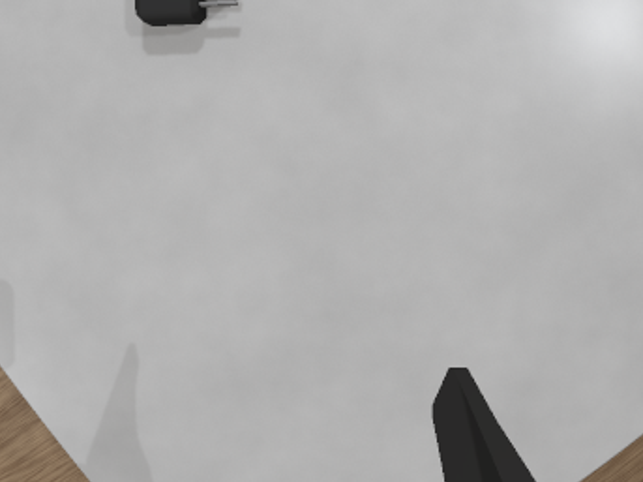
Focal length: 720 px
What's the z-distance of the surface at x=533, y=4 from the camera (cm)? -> 33.8 cm
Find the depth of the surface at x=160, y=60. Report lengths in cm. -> 35.0 cm
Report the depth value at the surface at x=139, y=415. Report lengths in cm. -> 37.7 cm
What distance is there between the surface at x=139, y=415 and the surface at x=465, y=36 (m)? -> 0.263 m
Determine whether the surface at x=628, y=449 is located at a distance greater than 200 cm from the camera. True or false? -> false
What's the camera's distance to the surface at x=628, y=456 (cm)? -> 133.3 cm
